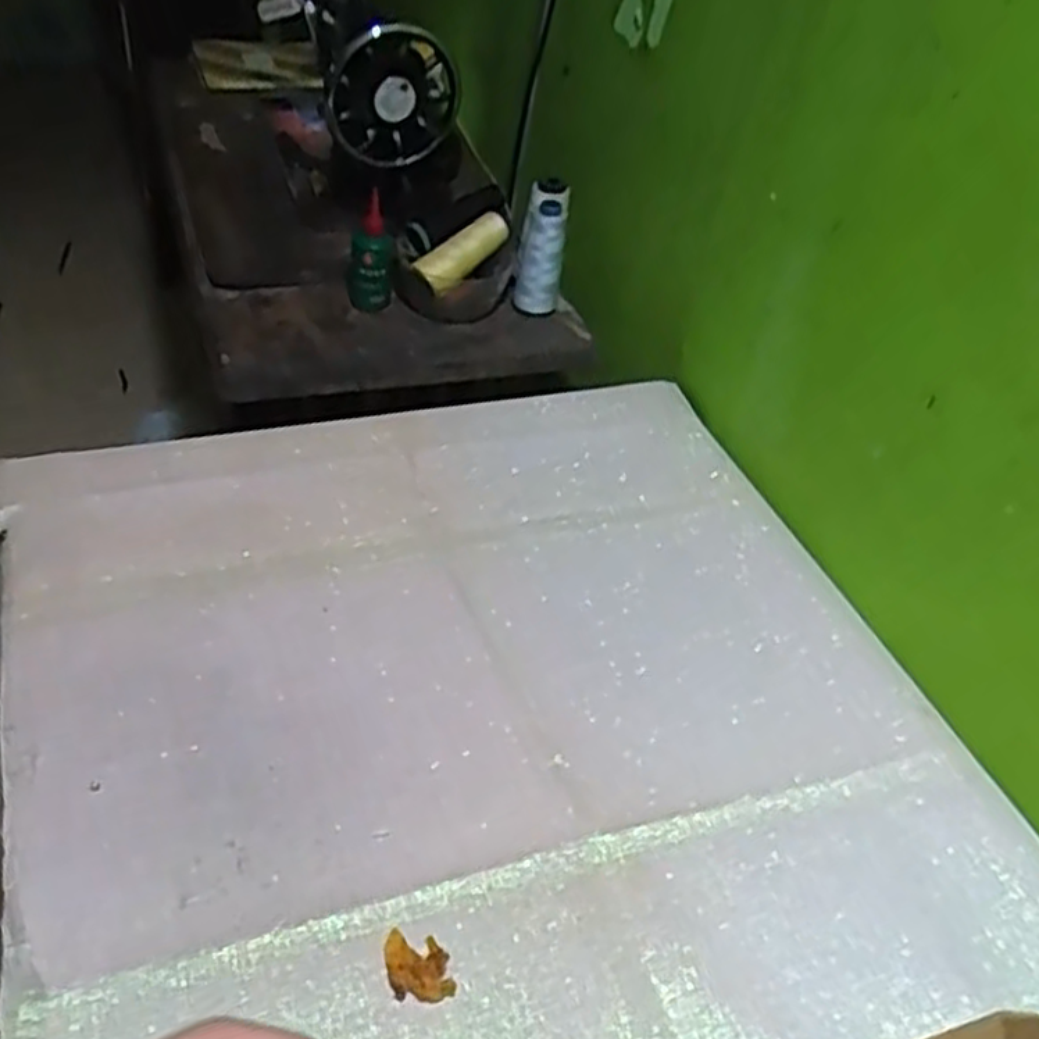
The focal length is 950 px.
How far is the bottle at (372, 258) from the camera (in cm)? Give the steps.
Opposite edges: (373, 187), (367, 312)
Real size ≈ 12.8 cm
Size in the image = sqrt((373 - 367)^2 + (312 - 187)^2) = 125 px
Distance from the camera = focal length * real size / size in the image = 950 * 12.8 / 125 = 97.3 cm
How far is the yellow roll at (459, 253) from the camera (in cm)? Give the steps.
Opposite edges: (424, 281), (508, 224)
Real size ≈ 10.2 cm
Size in the image = sqrt((508 - 424)^2 + (281 - 224)^2) = 102 px
Distance from the camera = focal length * real size / size in the image = 950 * 10.2 / 102 = 95.0 cm
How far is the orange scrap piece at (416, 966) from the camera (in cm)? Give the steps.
Opposite edges: (429, 935), (429, 1004)
Real size ≈ 3.7 cm
Size in the image = 1004 - 935 = 69 px
Distance from the camera = focal length * real size / size in the image = 950 * 3.7 / 69 = 50.9 cm
